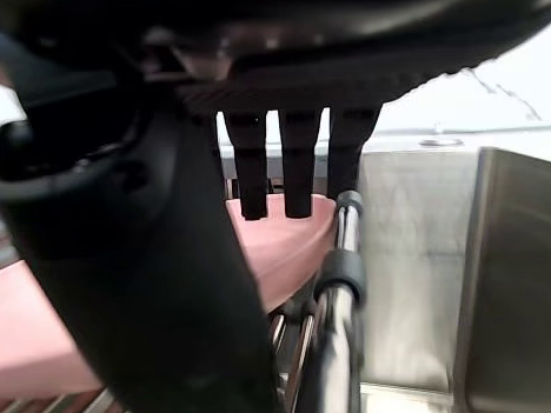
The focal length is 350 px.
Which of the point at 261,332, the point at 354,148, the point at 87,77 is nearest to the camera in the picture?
the point at 87,77

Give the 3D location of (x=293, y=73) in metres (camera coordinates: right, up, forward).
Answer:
(0.003, 0.022, 0.058)

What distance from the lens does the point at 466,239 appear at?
0.241 meters

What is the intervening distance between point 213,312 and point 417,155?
21.2 centimetres

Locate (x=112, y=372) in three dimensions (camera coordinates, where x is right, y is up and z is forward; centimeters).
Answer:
(-3.0, -3.0, 6.4)

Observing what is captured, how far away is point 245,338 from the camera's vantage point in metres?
0.071

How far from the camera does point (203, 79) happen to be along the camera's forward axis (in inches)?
2.17

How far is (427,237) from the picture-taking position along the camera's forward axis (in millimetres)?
248

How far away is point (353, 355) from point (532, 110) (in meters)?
0.383

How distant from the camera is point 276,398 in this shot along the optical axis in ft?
0.275

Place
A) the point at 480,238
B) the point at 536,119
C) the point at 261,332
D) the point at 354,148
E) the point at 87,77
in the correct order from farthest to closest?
the point at 536,119 → the point at 480,238 → the point at 354,148 → the point at 261,332 → the point at 87,77

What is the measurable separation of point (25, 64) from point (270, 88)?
1.49 inches

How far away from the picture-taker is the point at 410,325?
0.884ft

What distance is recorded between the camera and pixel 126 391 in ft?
0.217

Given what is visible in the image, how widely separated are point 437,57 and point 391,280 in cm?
23.0

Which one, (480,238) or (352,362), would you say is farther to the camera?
(480,238)

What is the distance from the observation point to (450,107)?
360 mm

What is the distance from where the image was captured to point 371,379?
0.292 metres

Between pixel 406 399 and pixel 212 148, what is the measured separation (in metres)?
0.311

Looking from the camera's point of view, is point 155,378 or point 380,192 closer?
point 155,378

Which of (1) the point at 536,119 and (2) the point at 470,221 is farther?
(1) the point at 536,119

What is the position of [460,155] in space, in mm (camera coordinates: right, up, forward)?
(120, 33, 231)

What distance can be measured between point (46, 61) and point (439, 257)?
254 mm
